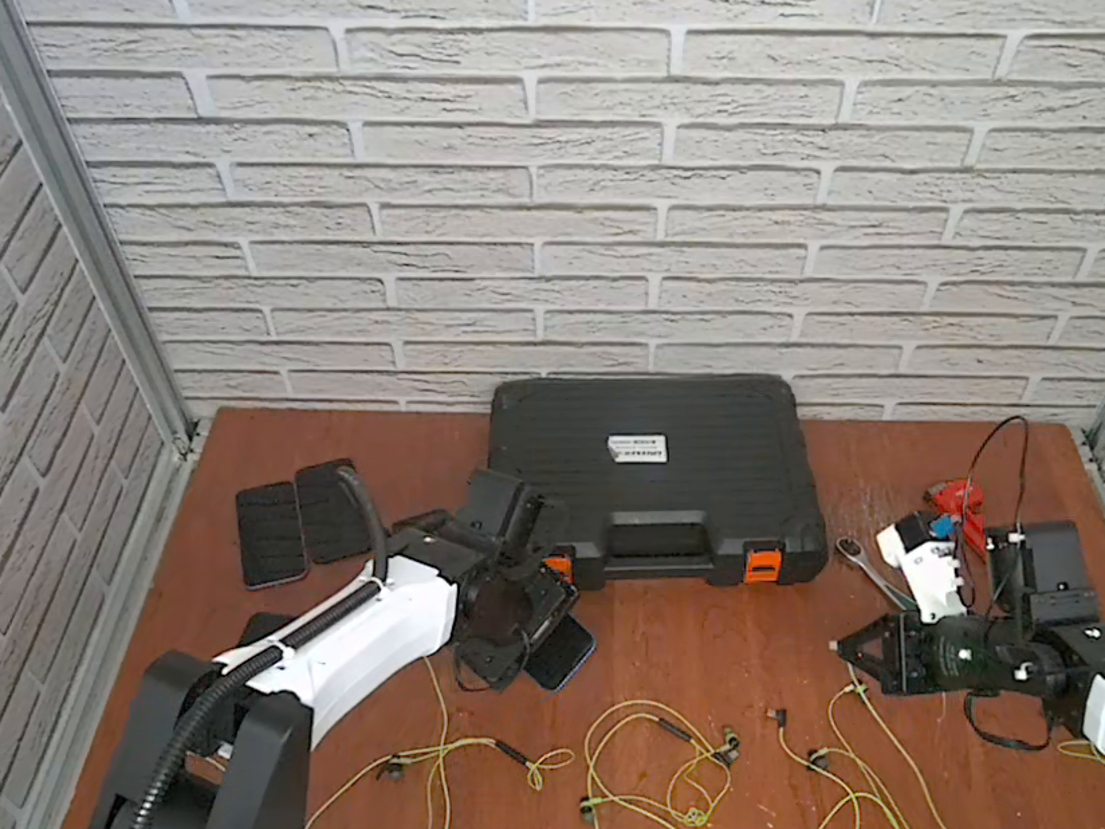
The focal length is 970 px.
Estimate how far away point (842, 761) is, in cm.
95.1
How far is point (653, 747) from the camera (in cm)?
96.2
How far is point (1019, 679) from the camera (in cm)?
63.7
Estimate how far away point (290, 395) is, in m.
1.241
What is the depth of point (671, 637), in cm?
104.4
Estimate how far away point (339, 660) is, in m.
0.556
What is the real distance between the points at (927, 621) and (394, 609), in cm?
42.2
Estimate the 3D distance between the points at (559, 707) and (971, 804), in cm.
40.8
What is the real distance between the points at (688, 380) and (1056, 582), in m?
0.607
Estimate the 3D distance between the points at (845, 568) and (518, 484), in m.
0.493
